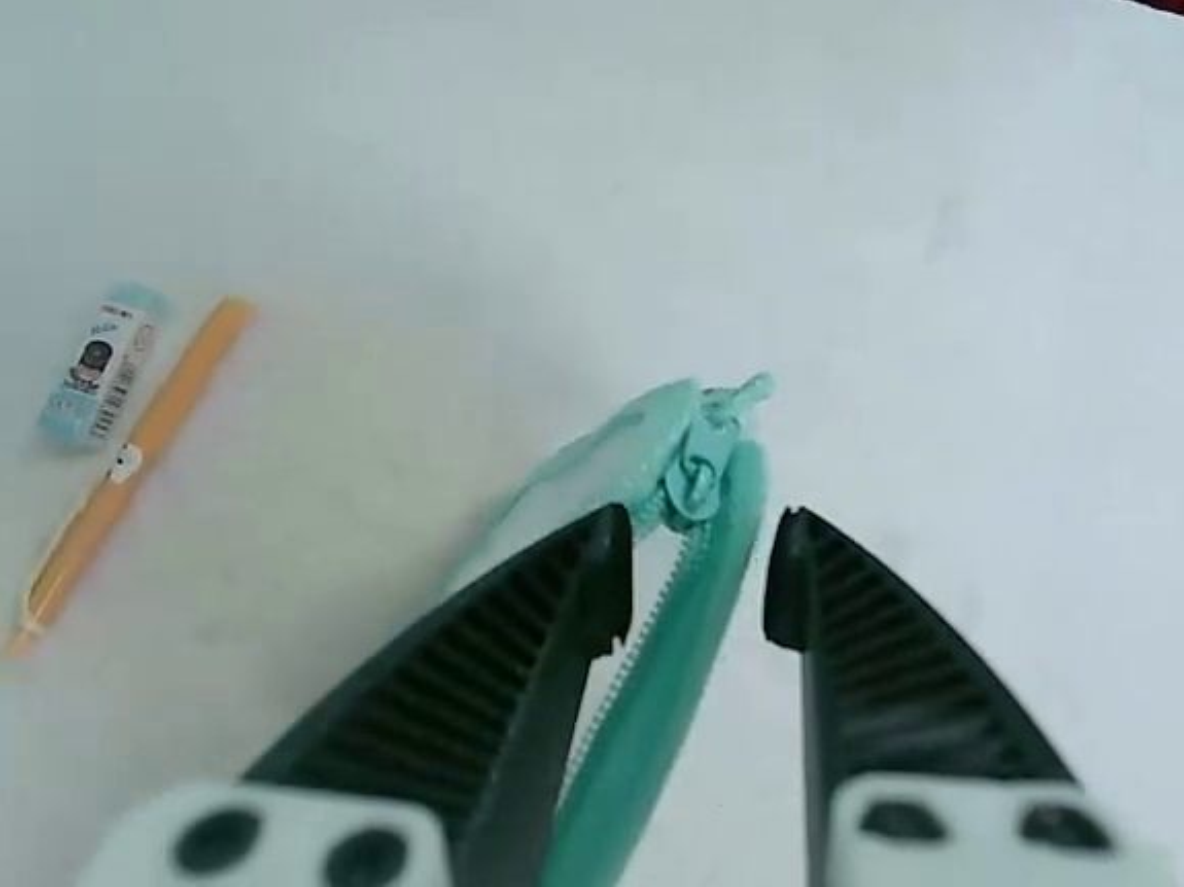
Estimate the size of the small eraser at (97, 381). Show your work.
Physical size: about 5.7 cm
Edge pixels: (63, 444), (148, 288)
Size in the image = sqrt((148 - 63)^2 + (444 - 288)^2) = 178 px
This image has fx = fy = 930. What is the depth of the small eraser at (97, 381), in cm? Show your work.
Depth = focal length * physical size / size in the image = 930 * 5.7 / 178 = 29.8 cm
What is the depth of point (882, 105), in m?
0.363
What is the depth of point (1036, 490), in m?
0.342
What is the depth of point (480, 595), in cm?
11.3
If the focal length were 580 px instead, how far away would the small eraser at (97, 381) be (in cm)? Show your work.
Depth = focal length * physical size / size in the image = 580 * 5.7 / 178 = 18.6 cm
